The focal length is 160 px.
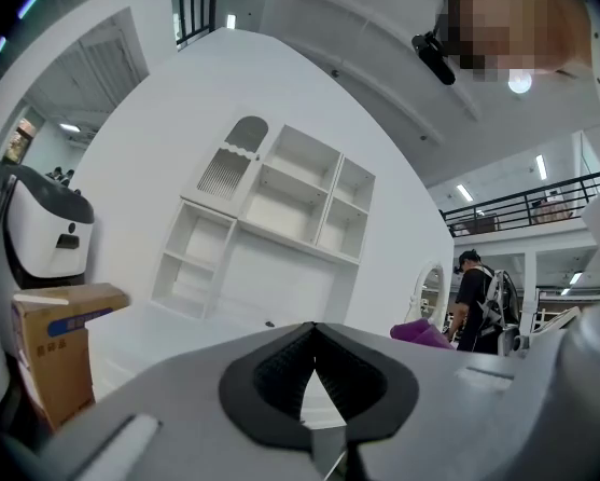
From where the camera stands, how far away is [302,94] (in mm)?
1218

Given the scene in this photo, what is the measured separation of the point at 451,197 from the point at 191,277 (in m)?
6.642

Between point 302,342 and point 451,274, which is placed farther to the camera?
point 451,274

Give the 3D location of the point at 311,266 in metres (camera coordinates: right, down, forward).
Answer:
(0.076, 0.173, 1.051)

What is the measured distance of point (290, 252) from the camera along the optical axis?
3.359 feet

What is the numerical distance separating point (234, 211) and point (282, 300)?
591 mm

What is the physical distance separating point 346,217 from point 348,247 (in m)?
0.214

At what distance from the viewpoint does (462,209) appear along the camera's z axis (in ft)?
9.620

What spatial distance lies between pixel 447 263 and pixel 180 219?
2.589 m

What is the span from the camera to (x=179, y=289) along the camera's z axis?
2.613 feet

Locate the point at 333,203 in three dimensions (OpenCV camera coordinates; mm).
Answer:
(199, -225, 950)

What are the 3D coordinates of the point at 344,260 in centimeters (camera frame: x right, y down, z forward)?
(24.3, 11.0, 86.9)

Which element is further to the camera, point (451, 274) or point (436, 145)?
point (436, 145)

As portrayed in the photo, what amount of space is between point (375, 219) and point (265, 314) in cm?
107.6

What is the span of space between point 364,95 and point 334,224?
442.6cm

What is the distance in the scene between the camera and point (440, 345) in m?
0.131

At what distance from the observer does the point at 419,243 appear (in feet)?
4.576

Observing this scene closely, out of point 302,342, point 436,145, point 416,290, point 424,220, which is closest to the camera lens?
point 302,342

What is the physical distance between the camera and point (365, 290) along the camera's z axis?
1131 millimetres

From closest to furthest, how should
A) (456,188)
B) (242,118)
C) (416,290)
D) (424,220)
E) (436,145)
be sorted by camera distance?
(242,118) → (416,290) → (424,220) → (436,145) → (456,188)

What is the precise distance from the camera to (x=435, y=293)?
1463 millimetres

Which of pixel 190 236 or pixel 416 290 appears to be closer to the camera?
pixel 190 236

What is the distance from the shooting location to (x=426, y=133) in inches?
130.00
